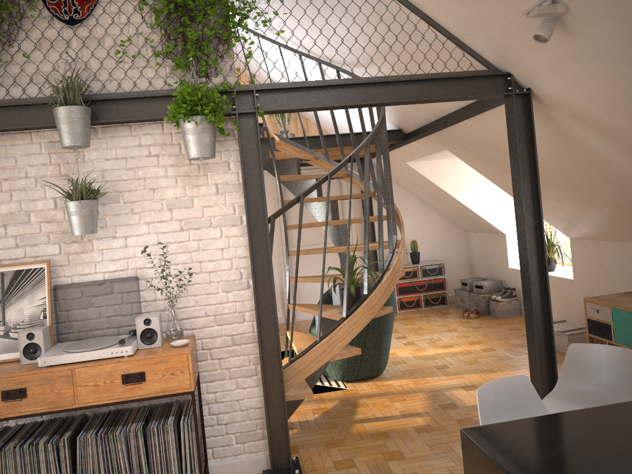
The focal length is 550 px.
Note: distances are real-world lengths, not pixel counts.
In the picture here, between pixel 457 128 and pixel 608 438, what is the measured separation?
3.90 meters

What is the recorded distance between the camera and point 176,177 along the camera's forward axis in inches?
139

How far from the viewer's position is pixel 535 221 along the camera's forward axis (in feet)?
12.7

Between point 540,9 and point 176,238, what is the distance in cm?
250

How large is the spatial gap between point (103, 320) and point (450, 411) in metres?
2.70

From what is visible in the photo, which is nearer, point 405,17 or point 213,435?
point 213,435

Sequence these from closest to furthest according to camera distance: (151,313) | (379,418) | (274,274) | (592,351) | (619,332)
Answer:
(592,351) → (151,313) → (379,418) → (619,332) → (274,274)

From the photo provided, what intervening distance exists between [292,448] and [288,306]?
1230 mm

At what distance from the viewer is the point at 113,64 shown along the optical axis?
11.4 ft

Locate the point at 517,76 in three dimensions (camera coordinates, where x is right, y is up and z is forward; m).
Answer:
(1.39, 0.95, 3.78)

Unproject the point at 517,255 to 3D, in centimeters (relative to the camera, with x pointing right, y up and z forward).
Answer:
(264, -55, 717)

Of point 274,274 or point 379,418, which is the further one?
point 274,274

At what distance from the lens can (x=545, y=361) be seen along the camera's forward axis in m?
3.87

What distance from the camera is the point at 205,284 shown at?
11.7 feet

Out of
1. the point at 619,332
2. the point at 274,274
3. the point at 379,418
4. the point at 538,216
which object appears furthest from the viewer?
the point at 274,274

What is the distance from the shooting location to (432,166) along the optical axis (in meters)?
7.43

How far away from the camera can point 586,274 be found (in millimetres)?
5922

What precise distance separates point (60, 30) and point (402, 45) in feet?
8.17

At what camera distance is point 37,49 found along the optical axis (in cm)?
341

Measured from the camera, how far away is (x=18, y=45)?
339 centimetres

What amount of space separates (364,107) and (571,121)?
58.8 inches

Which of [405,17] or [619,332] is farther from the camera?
[619,332]

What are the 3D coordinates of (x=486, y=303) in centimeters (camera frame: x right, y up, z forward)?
(233, -124, 750)
